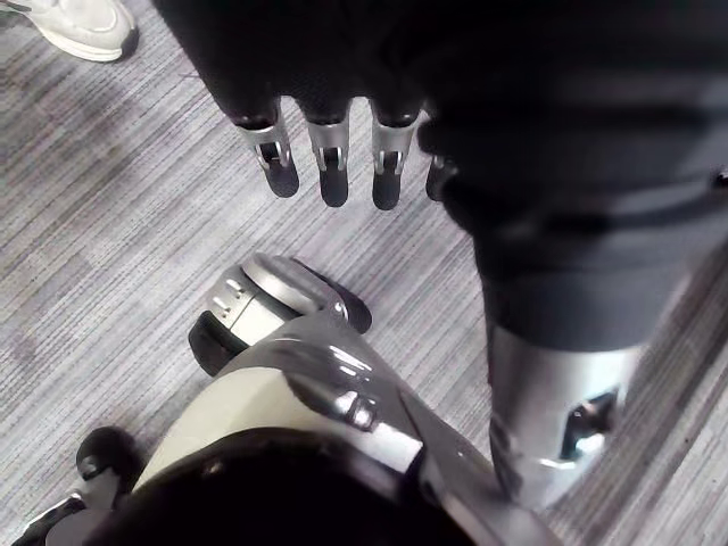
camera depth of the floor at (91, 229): 51.3 centimeters
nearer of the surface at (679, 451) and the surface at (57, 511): the surface at (57, 511)
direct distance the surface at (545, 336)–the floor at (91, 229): 64.1 centimeters
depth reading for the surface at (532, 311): 7.3 centimeters
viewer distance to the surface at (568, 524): 64.7 centimeters
